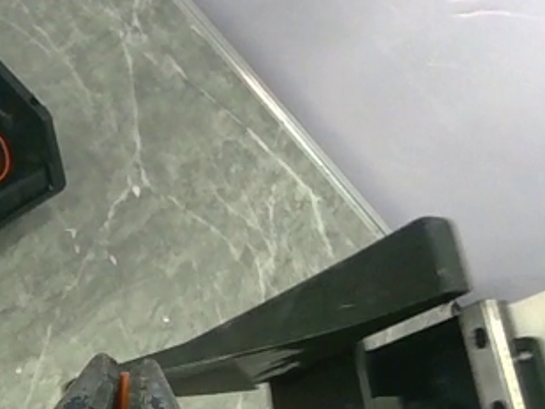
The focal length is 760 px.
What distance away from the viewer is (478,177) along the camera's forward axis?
783mm

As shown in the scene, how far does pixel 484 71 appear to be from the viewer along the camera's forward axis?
0.73m

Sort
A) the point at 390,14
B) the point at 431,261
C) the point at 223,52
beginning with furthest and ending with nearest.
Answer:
the point at 223,52 → the point at 390,14 → the point at 431,261

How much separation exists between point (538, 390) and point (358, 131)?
0.65 meters

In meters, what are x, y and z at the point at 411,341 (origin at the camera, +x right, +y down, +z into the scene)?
(0.042, 0.042, 0.238)

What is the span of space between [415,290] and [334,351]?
0.144 ft

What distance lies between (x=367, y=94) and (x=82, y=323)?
39.0 cm

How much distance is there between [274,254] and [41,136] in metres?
0.25

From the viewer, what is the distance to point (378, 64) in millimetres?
788

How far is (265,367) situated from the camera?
240 millimetres

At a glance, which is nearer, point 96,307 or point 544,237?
point 96,307

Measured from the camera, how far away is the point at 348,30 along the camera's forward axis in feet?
2.59

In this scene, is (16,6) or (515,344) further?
(16,6)

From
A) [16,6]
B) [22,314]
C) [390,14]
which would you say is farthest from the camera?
[390,14]

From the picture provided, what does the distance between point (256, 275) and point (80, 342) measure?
0.19 m

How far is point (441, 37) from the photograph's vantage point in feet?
2.42

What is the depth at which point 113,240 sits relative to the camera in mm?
641

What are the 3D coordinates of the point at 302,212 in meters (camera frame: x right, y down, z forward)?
(0.027, 0.009, 0.770)

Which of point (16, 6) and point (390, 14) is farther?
point (390, 14)

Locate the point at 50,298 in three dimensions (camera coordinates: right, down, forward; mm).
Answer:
(-177, 75, 586)

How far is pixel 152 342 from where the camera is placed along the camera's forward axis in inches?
24.15

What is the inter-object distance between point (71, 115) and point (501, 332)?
0.55 m

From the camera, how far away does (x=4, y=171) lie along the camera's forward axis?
60.3 cm
